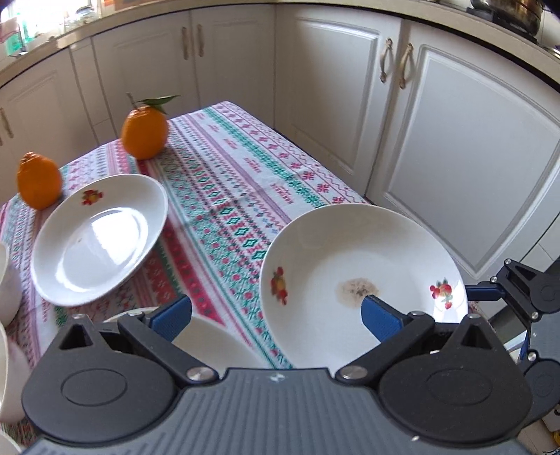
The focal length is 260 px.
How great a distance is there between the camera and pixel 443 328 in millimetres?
79

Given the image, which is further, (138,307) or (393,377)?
(138,307)

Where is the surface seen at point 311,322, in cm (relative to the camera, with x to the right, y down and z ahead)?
(2.7, 7.1, 20.2)

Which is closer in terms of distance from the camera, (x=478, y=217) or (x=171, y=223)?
(x=171, y=223)

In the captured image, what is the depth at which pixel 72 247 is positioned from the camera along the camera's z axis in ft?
0.789

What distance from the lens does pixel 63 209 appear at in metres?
0.249

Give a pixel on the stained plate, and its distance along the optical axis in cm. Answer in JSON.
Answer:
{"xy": [364, 280], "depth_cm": 22.8}

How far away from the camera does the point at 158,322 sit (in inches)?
3.82

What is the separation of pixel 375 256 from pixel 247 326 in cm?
13.7

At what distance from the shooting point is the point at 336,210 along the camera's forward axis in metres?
0.248

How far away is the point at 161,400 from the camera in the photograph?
48mm

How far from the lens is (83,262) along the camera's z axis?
23.2 centimetres

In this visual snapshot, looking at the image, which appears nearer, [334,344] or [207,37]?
[334,344]

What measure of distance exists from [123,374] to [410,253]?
0.252 metres

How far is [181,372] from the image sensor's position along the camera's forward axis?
0.198 ft

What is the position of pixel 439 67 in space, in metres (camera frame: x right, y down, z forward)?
(0.416, -0.431, 0.468)

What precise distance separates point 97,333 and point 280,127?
132.8cm

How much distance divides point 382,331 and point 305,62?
3.484 feet
